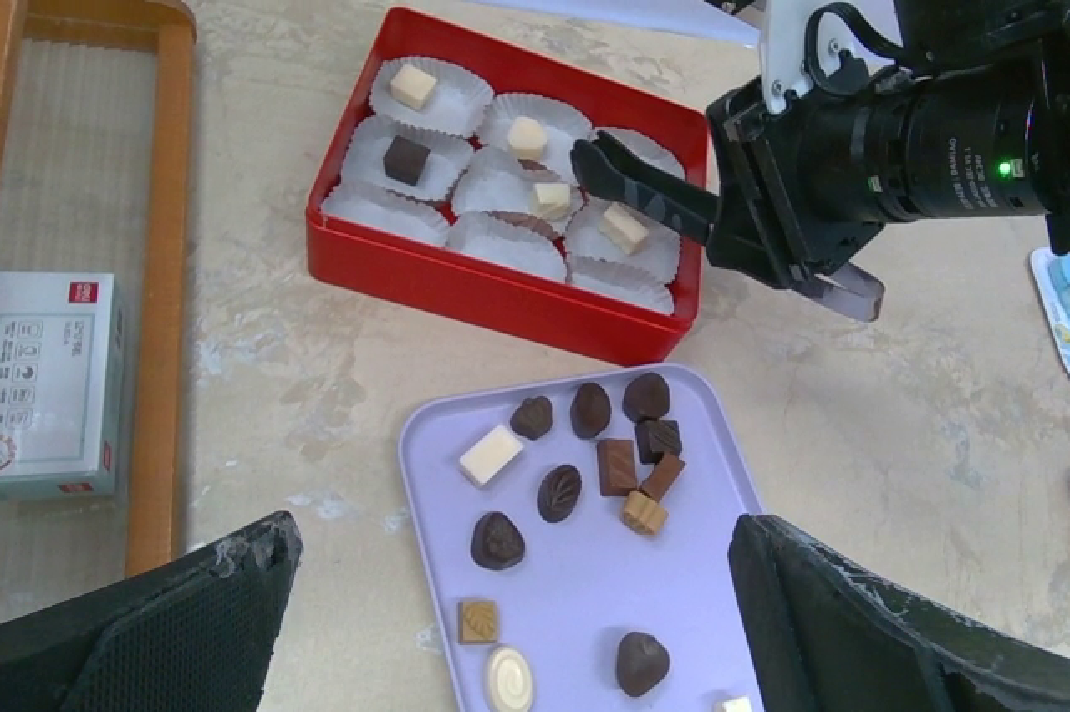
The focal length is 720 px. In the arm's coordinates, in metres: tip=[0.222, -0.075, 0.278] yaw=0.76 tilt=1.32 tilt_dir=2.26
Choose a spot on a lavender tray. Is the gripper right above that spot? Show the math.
Lavender tray: at (582, 600)
Spot straight below the gripper: (415, 684)
Error right in the image: about 0.091 m
Error up in the image: about 0.050 m
Image right, in the arm's axes = (cos(yaw), sin(yaw)) = (cos(0.76), sin(0.76)) = (0.725, 0.689)
Image up, in the arm's axes = (-sin(yaw), cos(yaw)) = (-0.689, 0.725)
Move = error right * image right + error up * image up = 0.091 * (0.725, 0.689) + 0.050 * (-0.689, 0.725) = (0.032, 0.099) m
Goal = tip + move = (0.222, -0.075) + (0.032, 0.099) = (0.254, 0.024) m
Length of the move = sqrt(0.032^2 + 0.099^2) = 0.104 m
Lined up (within 0.02 m)? 0.104 >= 0.02, so no
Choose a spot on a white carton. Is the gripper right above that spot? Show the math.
White carton: at (45, 386)
Spot straight below the gripper: (415, 684)
Error right in the image: about -0.190 m
Error up in the image: about 0.118 m
Image right, in the arm's axes = (cos(yaw), sin(yaw)) = (cos(0.76), sin(0.76)) = (0.725, 0.689)
Image up, in the arm's axes = (-sin(yaw), cos(yaw)) = (-0.689, 0.725)
Move = error right * image right + error up * image up = -0.190 * (0.725, 0.689) + 0.118 * (-0.689, 0.725) = (-0.219, -0.045) m
Goal = tip + move = (0.222, -0.075) + (-0.219, -0.045) = (0.003, -0.120) m
Length of the move = sqrt((-0.219)^2 + (-0.045)^2) = 0.224 m
Lined up (within 0.02 m)? 0.224 >= 0.02, so no
